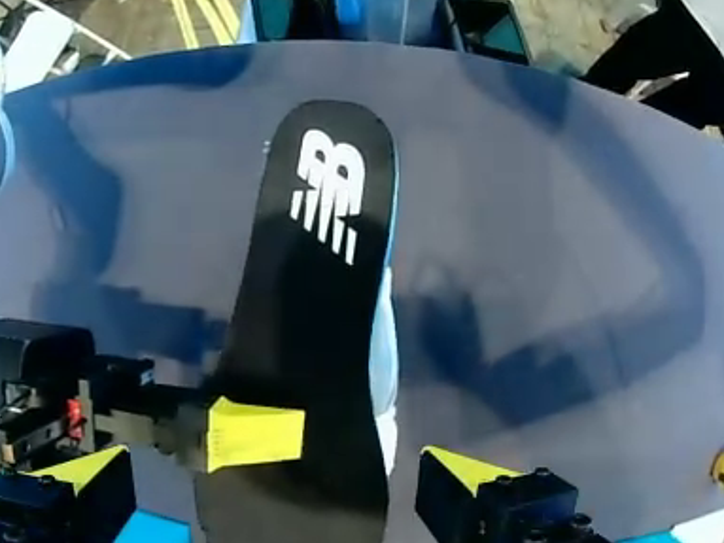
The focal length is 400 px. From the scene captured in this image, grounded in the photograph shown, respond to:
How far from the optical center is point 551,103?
45.8cm

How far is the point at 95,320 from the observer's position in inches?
16.80

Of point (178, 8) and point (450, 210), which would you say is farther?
point (178, 8)

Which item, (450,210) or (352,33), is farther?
(352,33)

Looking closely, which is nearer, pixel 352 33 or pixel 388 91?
pixel 388 91

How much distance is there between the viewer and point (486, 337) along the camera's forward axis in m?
0.434

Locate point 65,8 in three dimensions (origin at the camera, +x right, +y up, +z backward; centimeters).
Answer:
(-136.2, 139.2, -125.9)

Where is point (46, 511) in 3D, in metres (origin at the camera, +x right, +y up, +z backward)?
(-0.058, -0.046, -0.048)

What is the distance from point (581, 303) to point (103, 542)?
0.502 m

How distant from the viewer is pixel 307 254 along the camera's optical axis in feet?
0.473

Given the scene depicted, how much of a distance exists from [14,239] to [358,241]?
589mm

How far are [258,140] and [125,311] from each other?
26.6 centimetres

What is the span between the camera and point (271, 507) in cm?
13.9

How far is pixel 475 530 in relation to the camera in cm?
6.9

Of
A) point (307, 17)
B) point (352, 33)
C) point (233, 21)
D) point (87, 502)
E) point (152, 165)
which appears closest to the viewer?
point (87, 502)

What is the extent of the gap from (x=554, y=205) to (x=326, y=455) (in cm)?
42.5

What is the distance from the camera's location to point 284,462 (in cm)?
13.9

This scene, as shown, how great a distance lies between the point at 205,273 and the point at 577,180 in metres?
0.475

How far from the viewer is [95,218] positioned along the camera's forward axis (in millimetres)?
437

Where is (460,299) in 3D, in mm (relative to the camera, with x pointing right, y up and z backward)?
(110, -30, -437)

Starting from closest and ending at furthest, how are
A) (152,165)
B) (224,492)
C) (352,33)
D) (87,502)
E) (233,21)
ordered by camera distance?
(87,502) → (224,492) → (152,165) → (352,33) → (233,21)

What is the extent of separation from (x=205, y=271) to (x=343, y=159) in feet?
1.105

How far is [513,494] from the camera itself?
0.219 feet
